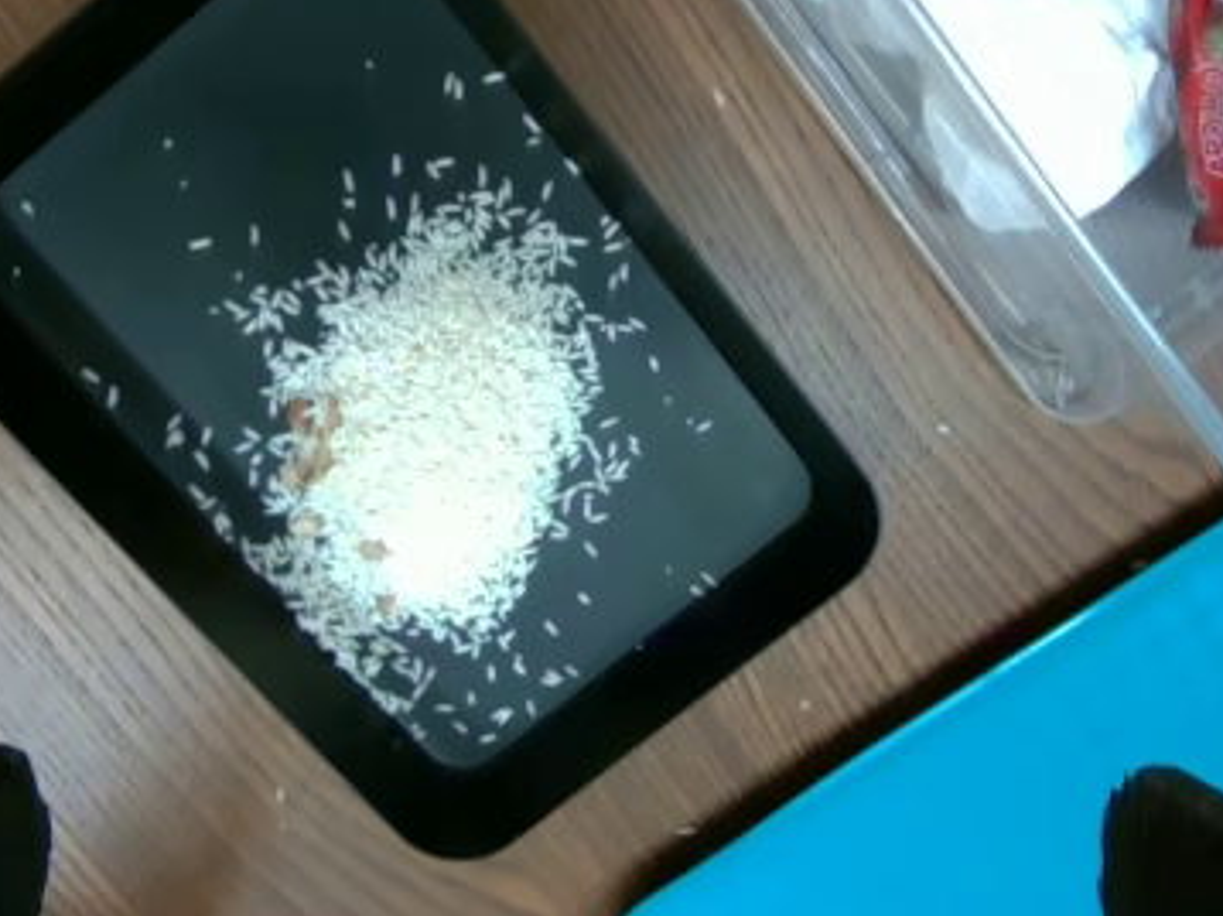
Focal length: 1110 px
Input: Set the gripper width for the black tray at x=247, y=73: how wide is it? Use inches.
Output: roughly 8.1 in
